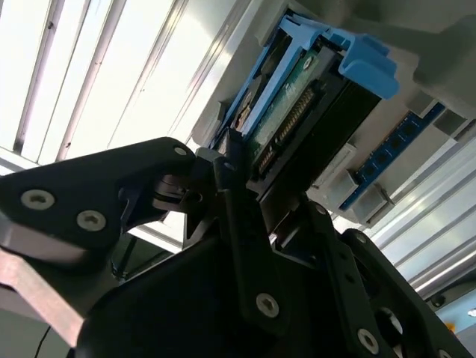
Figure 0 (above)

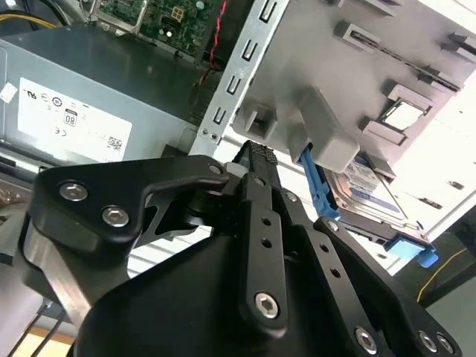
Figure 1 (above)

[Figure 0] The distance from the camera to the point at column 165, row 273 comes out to 2.7 inches.
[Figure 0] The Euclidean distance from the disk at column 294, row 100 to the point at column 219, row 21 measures 6.0 inches.
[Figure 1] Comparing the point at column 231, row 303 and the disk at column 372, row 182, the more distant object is the disk at column 372, row 182.
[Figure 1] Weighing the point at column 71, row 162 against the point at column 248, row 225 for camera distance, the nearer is the point at column 248, row 225.
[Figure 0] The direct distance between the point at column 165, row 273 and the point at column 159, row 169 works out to 1.5 inches.
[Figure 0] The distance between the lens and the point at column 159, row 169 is 3.8 inches.
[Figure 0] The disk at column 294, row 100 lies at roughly 4.5 inches from the camera.
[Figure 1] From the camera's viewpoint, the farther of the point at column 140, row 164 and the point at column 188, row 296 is the point at column 140, row 164.
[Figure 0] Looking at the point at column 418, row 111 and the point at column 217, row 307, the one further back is the point at column 418, row 111.
